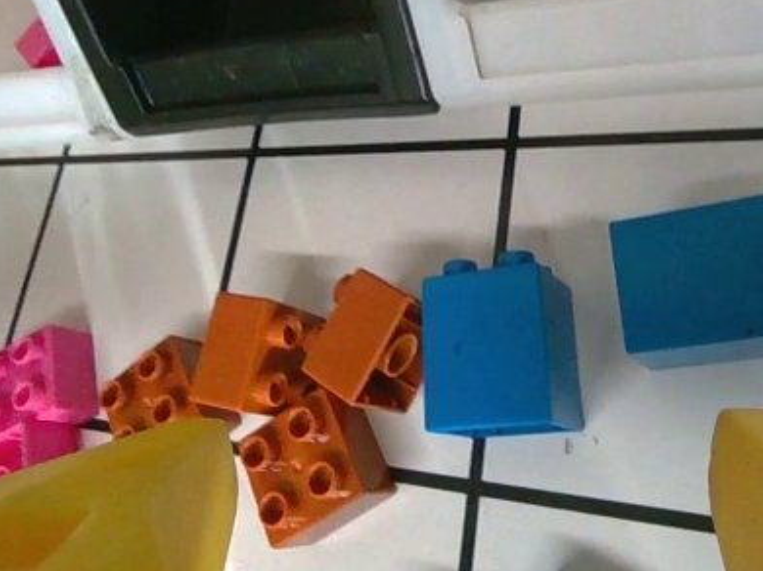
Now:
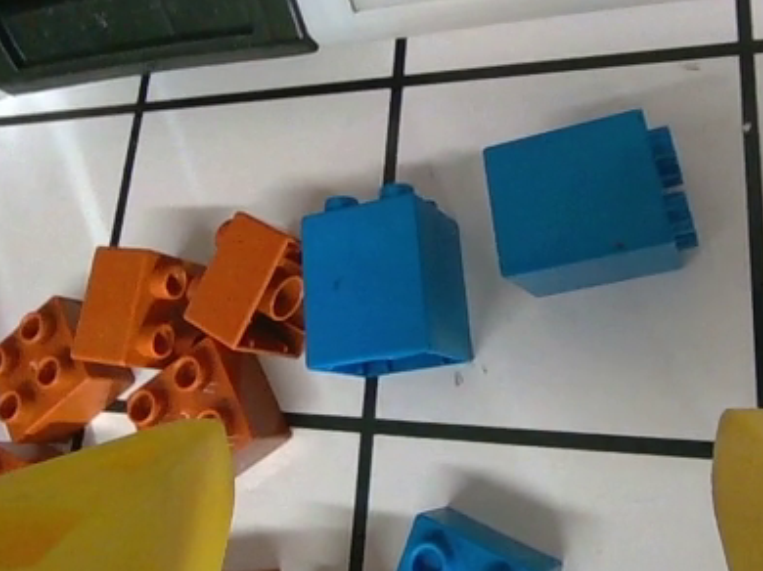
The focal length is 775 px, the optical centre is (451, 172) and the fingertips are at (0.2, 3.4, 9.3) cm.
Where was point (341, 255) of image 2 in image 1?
[462, 319]
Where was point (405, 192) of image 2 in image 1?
[527, 260]
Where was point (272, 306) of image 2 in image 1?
[387, 362]
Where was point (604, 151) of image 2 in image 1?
[735, 232]
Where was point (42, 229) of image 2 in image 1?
[155, 267]
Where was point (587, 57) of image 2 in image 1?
[709, 131]
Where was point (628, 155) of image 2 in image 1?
[761, 238]
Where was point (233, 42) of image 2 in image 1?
[357, 99]
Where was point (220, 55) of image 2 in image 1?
[342, 112]
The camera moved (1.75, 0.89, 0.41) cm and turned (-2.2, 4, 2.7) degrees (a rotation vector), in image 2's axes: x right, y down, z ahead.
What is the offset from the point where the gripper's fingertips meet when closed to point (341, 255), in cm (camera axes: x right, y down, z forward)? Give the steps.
Match in image 1: (462, 319)
Lens distortion: small
With the camera's turn undone = (462, 319) rotated by (2.2, -4, -2.7) degrees = (414, 289)
Shift in x = 414 - 341 = 73 px
Pixels from centre = 414 - 451 = -37 px
Depth = (focal length * move right - pixels from centre * move ahead) / shift = (775 * 1.75 - (-37) * 0.41) / 73 = (1356.25 - (-15.17)) / 73 = 1371.42 / 73 = 18.8 cm
Right of the camera = (x - centre x) * depth / focal length = (341 - 451) * 18.8 / 775 = -2.7 cm
Down from the camera = (y - centre y) * depth / focal length = (255 - 172) * 18.8 / 775 = 2.0 cm
From the fingertips = (right, down, depth) - fingertips = (-2.7, 2.0, 18.8) - (0.2, 3.4, 9.3) = (-2.9, -1.4, 9.5) cm
If I closed now, would that point be between the fingertips? no
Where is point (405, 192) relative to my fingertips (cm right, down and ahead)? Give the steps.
Match in image 1: (527, 260)
Lens distortion: small
With the camera's turn undone = (527, 260) rotated by (2.2, -4, -2.7) degrees = (476, 227)
Shift in x = 476 - 405 = 71 px
Pixels from centre = 476 - 451 = 25 px
Depth = (focal length * move right - pixels from centre * move ahead) / shift = (775 * 1.75 - 25 * 0.41) / 71 = (1356.25 - 10.25) / 71 = 1346 / 71 = 19.0 cm
Right of the camera = (x - centre x) * depth / focal length = (405 - 451) * 19.0 / 775 = -1.1 cm
Down from the camera = (y - centre y) * depth / focal length = (192 - 172) * 19.0 / 775 = 0.5 cm
From the fingertips = (right, down, depth) - fingertips = (-1.1, 0.5, 19.0) - (0.2, 3.4, 9.3) = (-1.3, -2.9, 9.7) cm
If I closed now, would that point be between the fingertips? no
